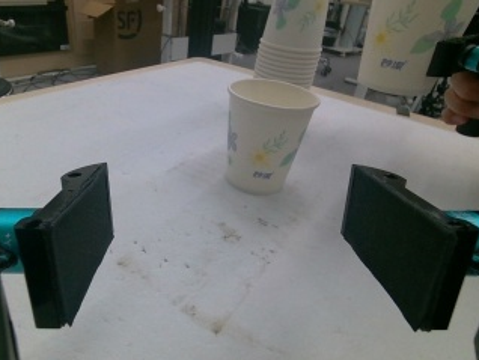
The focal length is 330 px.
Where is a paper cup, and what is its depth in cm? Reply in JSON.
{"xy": [295, 24], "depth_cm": 34.5}
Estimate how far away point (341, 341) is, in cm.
17.1
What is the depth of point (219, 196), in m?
0.272
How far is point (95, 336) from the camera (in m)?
0.160
